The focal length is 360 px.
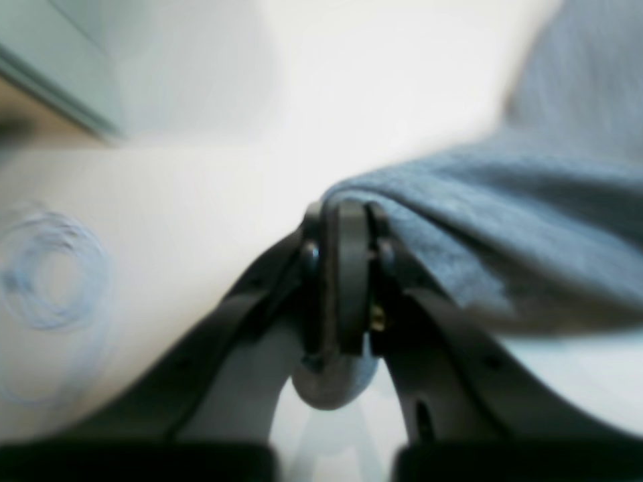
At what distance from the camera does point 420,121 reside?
10.95 inches

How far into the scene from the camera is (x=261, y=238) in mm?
305

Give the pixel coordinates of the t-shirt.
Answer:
(575, 221)

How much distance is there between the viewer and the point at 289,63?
33.3cm

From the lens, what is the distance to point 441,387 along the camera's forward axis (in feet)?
0.217

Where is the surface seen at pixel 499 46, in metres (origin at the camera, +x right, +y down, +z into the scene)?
(0.135, -0.147, 0.268)

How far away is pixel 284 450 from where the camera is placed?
0.265 m

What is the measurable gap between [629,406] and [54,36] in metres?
0.519

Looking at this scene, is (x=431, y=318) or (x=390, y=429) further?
(x=390, y=429)

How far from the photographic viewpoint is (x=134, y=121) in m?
0.387

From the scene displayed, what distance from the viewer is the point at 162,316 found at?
323mm

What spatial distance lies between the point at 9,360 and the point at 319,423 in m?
0.329

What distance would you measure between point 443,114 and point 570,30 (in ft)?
0.352

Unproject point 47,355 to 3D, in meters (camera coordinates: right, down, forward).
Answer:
(-0.262, 0.110, 0.359)

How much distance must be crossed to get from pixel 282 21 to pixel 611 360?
0.375 metres

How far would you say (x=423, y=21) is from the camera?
29.4 cm

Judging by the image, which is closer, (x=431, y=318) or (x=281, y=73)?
(x=431, y=318)

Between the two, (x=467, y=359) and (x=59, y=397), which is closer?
(x=467, y=359)
